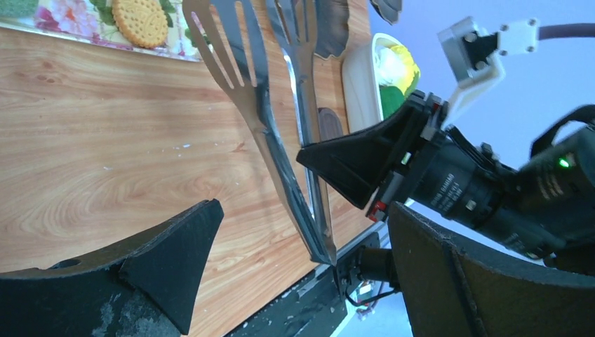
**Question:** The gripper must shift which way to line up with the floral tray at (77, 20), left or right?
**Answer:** left

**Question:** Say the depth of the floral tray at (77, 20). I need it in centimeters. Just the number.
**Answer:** 23.6

